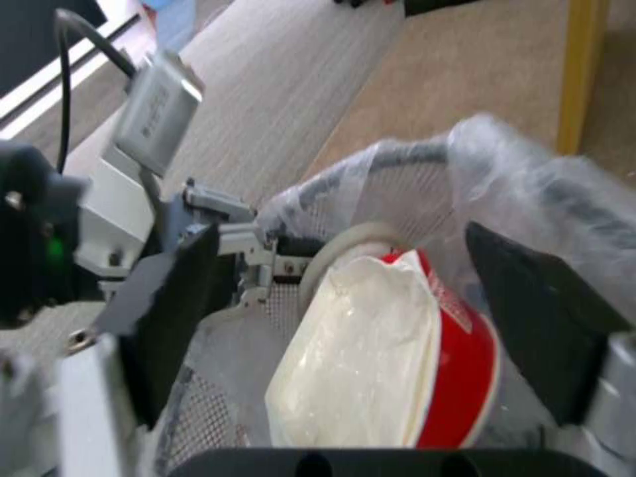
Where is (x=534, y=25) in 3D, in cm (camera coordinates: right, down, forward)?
(56.5, -41.5, 82.9)

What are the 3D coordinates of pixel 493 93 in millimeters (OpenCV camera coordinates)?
(406, -250, 742)

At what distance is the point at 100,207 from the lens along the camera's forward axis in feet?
0.423

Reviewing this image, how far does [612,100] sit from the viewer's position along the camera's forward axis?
1.915 ft

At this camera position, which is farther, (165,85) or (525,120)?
(525,120)

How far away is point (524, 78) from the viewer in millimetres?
724

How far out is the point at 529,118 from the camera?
2.127 feet

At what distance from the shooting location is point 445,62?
90.9 cm

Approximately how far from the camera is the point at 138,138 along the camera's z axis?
12.7 cm

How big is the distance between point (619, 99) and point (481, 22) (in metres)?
0.481

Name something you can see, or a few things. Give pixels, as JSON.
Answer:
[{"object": "red-and-white cup", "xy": [397, 352]}]

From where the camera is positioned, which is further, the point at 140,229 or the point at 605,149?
the point at 605,149

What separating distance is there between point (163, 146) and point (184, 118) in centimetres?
1.2

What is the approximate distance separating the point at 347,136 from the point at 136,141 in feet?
2.703

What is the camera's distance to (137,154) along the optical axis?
0.129 metres

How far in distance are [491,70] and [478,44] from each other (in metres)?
0.136

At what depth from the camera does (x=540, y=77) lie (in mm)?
702
